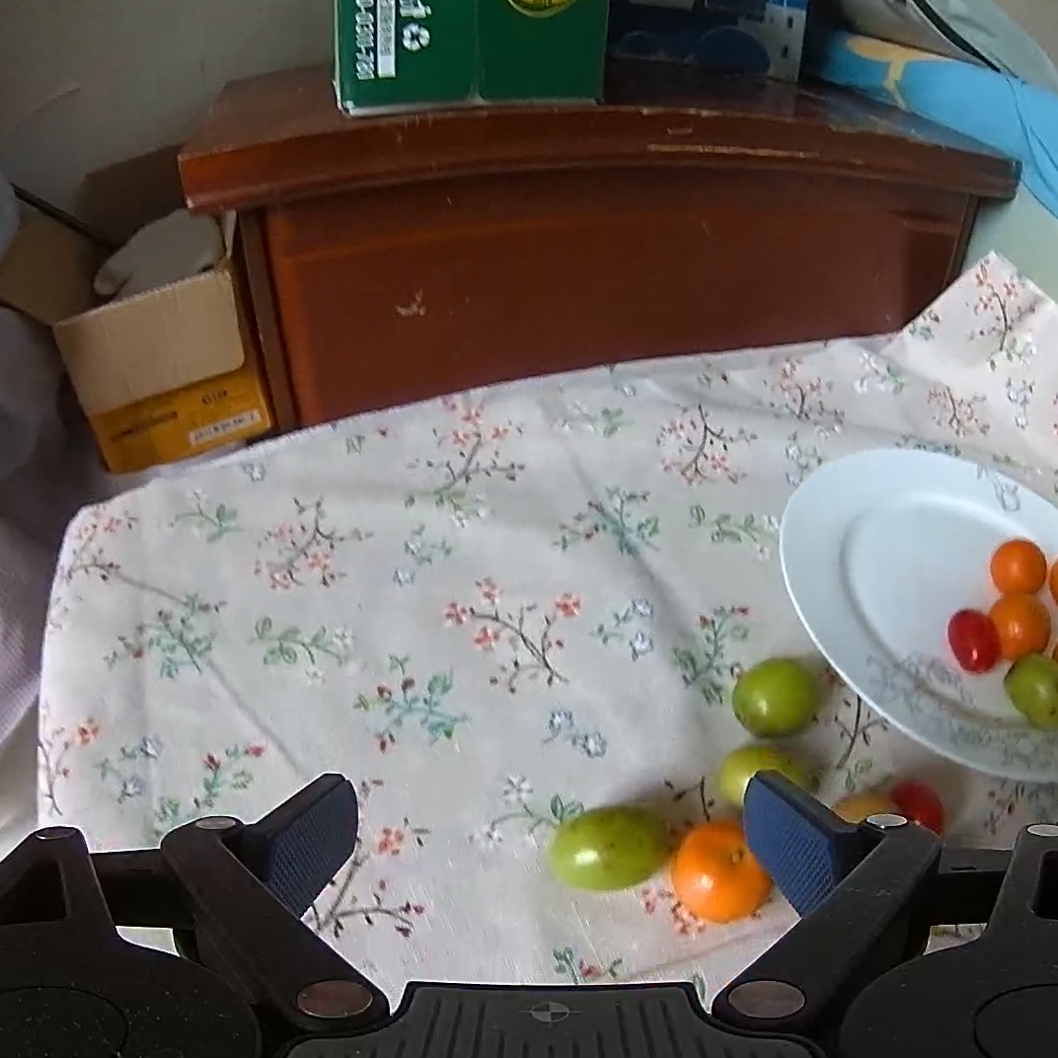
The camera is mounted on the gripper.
Dragging a cursor across the photo from the right edge to the left edge, which would it pass first, the green fruit at (608, 849) or the red cherry tomato at (975, 643)?
Answer:
the red cherry tomato
Pulling a string tight with the red cherry tomato at (975, 643) as the anchor and the green fruit at (608, 849) as the far end, which way does it stretch in the image, left or right?
Answer:
left
